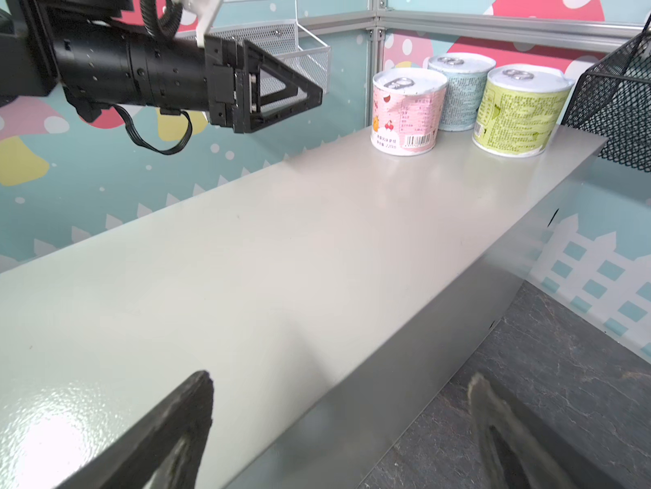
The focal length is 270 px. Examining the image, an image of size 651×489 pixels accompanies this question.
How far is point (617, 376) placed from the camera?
17.34 inches

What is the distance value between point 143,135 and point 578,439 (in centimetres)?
89.2

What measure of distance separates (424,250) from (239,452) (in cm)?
15.1

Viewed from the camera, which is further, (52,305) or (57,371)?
(52,305)

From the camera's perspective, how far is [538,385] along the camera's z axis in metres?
0.444

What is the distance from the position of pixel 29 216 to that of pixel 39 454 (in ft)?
2.007

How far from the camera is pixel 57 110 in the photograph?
0.483m

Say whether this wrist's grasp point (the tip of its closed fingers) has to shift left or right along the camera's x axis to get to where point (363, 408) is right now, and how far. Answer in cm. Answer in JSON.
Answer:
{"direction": "right", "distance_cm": 2.3}

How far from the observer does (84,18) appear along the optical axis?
0.219 meters

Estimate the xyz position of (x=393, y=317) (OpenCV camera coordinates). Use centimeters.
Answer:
(4.0, 3.9, 15.9)

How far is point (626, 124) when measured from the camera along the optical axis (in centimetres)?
27.0

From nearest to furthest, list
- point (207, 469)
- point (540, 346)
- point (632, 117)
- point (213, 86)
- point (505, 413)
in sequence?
1. point (505, 413)
2. point (207, 469)
3. point (213, 86)
4. point (632, 117)
5. point (540, 346)

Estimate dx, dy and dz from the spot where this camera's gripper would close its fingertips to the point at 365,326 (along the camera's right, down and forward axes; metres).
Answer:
(0.019, -0.003, 0.061)

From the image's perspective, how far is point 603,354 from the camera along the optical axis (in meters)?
0.466

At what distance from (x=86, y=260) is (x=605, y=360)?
73.4 cm

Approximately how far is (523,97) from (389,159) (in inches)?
5.11

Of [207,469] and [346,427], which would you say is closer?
[207,469]

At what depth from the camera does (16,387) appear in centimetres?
15.0

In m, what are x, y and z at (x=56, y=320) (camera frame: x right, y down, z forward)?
(-0.162, 0.042, 0.177)

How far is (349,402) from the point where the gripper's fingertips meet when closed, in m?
0.079

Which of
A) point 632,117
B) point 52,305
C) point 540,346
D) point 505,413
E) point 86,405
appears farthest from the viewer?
point 540,346

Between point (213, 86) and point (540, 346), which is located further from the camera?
point (540, 346)

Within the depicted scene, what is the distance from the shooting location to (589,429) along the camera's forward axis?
0.398 metres

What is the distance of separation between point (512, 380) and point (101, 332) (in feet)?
1.818

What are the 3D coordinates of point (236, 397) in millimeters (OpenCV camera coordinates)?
(-42, 69, 137)

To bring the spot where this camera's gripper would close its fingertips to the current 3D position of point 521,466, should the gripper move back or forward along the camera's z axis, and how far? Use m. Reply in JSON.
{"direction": "back", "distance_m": 0.028}

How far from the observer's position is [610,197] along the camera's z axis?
0.439 metres
